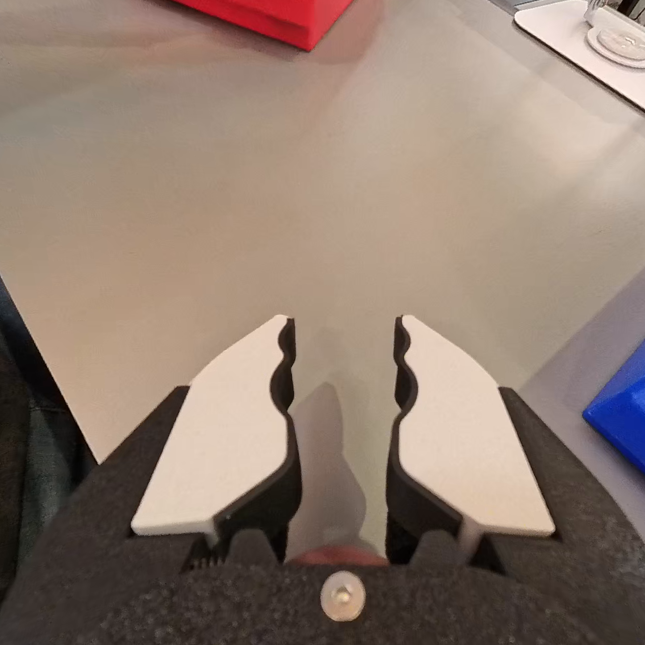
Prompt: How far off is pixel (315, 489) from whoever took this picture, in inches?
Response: Around 6.3 inches

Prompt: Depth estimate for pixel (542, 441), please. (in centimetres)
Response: Around 7.3 centimetres

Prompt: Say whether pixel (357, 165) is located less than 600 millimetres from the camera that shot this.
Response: Yes

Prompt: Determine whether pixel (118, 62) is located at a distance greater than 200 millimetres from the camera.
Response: Yes

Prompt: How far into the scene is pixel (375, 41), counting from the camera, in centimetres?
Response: Around 38.0 centimetres

